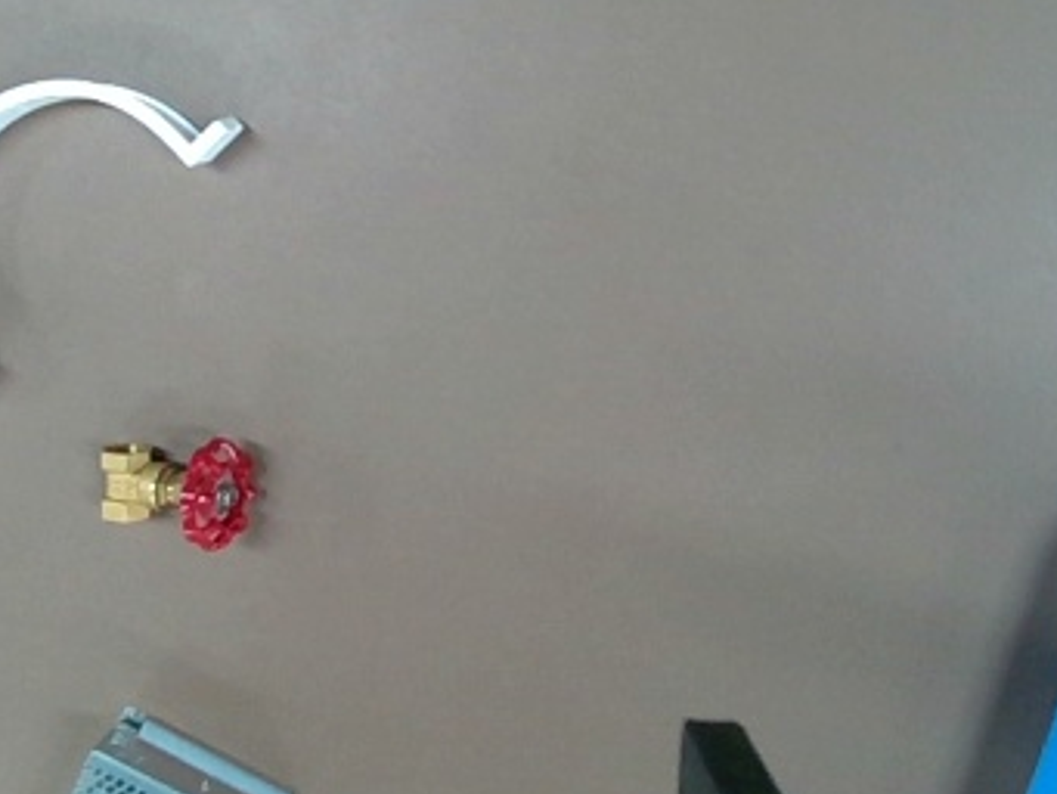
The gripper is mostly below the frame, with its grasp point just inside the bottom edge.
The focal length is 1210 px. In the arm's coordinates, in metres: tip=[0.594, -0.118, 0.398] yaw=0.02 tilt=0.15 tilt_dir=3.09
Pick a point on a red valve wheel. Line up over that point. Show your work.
Red valve wheel: pixel (221, 476)
Going straight down, the gripper lands at: (506, 396)
Error right in the picture ≈ -0.129 m
Error up in the picture ≈ -0.031 m
Picture right, in the arm's axes = (cos(yaw), sin(yaw)) = (cos(0.02), sin(0.02)) = (1.000, 0.020)
Picture up, in the arm's axes = (-sin(yaw), cos(yaw)) = (-0.020, 1.000)
Move = error right * picture right + error up * picture up = -0.129 * (1.000, 0.020) + (-0.031) * (-0.020, 1.000) = (-0.128, -0.034) m
New position = tip + move = (0.594, -0.118) + (-0.128, -0.034) = (0.466, -0.152) m
Length of the move = sqrt((-0.128)^2 + (-0.034)^2) = 0.132 m
Lined up before the move (within 0.02 m)? 0.132 >= 0.02, so no
